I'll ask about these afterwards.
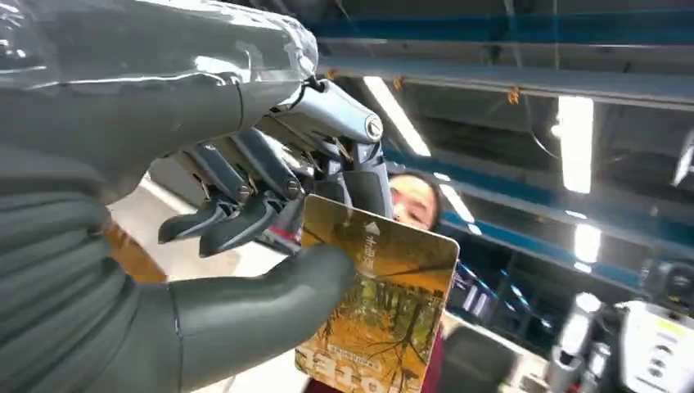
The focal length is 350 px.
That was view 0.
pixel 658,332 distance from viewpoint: 1.38 meters
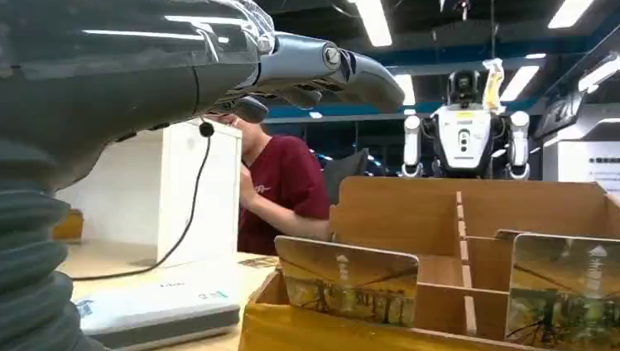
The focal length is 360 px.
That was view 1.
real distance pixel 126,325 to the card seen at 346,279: 0.20 meters
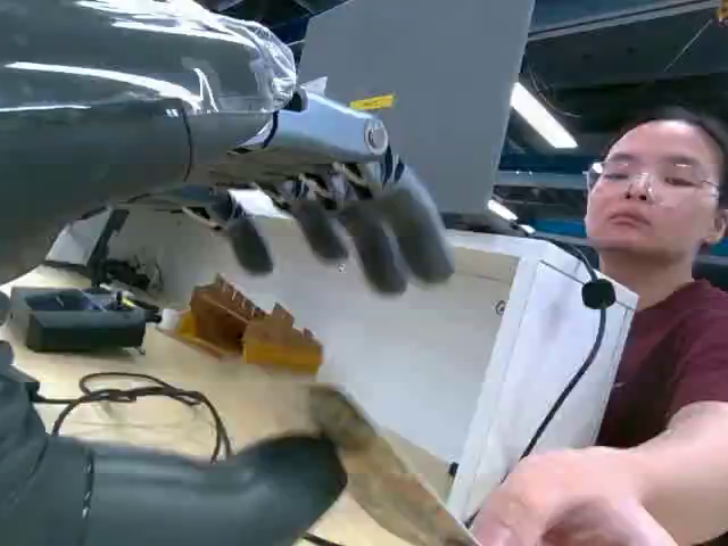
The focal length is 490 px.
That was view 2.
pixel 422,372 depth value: 0.67 meters
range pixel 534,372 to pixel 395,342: 0.32 meters
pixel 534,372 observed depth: 0.41 meters
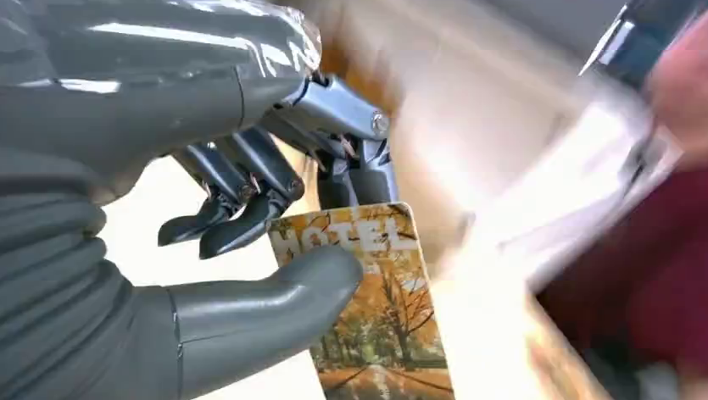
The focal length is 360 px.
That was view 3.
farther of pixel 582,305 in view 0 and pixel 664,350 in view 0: Pixel 582,305 in view 0
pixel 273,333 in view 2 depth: 0.78 meters
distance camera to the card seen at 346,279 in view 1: 0.14 meters
